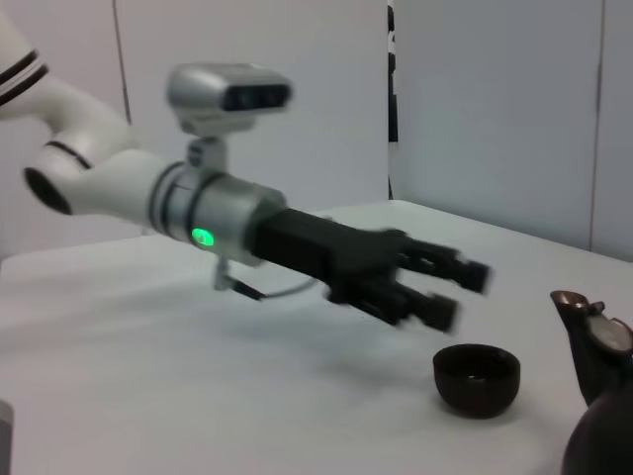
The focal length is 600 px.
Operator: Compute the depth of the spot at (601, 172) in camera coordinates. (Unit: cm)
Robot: 64.3 cm
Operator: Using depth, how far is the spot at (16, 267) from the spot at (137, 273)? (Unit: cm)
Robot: 15.3 cm
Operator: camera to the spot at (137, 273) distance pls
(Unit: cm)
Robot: 64.5 cm
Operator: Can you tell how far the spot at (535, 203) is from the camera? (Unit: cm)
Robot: 73.6 cm
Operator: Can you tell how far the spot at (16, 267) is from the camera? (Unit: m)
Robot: 0.684 m
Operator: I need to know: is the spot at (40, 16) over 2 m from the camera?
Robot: no
